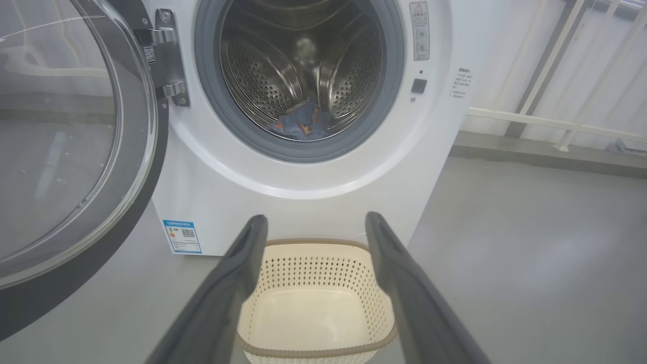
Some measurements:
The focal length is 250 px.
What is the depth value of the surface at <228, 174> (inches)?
18.2
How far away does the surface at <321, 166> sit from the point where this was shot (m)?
0.482
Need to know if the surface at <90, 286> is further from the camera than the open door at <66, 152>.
yep
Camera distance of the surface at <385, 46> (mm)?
372
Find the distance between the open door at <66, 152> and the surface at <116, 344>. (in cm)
40.0
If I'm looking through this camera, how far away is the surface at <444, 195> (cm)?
95.1
